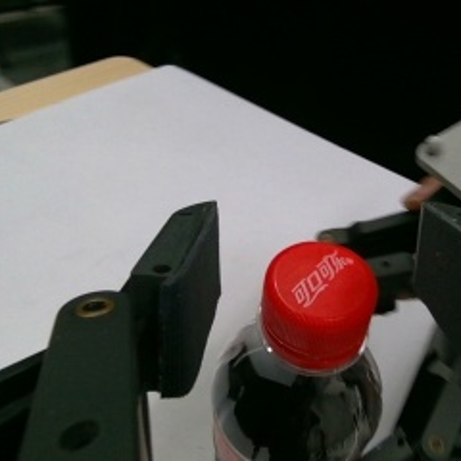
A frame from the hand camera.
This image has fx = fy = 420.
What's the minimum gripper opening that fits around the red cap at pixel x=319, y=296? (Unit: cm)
Around 3cm
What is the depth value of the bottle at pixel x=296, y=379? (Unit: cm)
Around 14cm
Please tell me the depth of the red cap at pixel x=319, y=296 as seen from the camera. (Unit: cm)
Around 12cm
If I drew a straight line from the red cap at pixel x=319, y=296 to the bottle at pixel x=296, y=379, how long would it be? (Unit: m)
Around 0.03m
